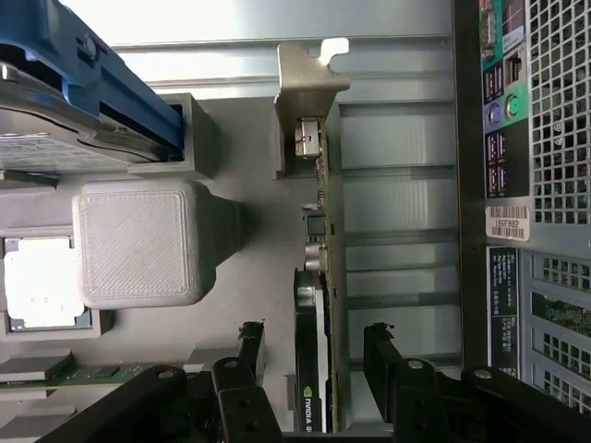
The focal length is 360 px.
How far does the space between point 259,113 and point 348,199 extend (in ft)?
0.248

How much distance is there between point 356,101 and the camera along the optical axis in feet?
0.733

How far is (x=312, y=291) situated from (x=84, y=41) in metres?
0.111

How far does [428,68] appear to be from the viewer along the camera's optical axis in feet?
0.729

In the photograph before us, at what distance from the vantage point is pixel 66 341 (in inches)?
8.50

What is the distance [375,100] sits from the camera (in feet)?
0.733

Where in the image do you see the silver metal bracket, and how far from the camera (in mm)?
(309,83), 99 mm

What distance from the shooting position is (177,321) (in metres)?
0.220

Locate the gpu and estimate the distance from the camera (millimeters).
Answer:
(319, 277), 150 millimeters

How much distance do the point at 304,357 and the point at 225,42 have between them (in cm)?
18.7

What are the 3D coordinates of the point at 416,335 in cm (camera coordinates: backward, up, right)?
(-23.0, -6.9, 7.8)

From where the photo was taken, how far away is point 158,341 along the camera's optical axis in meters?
0.220

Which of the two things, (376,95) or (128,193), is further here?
(376,95)

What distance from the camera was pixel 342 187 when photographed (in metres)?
0.224

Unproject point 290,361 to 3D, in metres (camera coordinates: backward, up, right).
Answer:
(-0.224, -0.084, -0.003)

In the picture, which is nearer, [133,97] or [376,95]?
[133,97]

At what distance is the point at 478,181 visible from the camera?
0.683 ft

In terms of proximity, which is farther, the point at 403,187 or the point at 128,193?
the point at 403,187

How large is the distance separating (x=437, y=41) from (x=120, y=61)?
190mm
